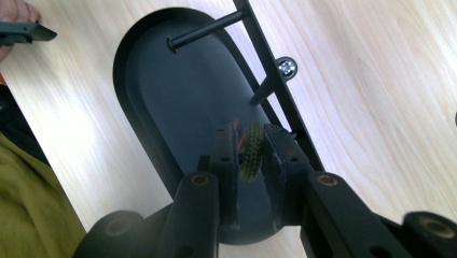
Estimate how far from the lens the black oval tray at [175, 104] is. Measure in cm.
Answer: 29.9
